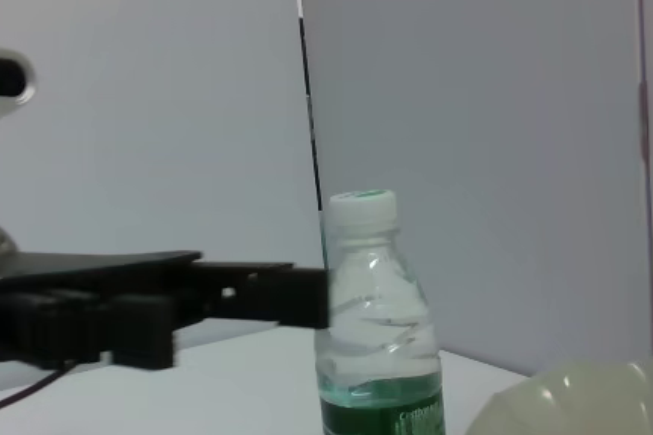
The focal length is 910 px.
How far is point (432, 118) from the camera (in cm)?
74.7
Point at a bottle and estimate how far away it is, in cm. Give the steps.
Pixel: (378, 363)
Endpoints: (318, 385), (440, 375)
Apparent size = √((440 − 318)² + (385 − 375)²) = 122 px
Actual size ≈ 5.7 cm
Distance = focal length × actual size / apparent size = 910 × 5.7 / 122 = 42.5 cm
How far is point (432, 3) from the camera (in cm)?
72.3
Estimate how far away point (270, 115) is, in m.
0.90
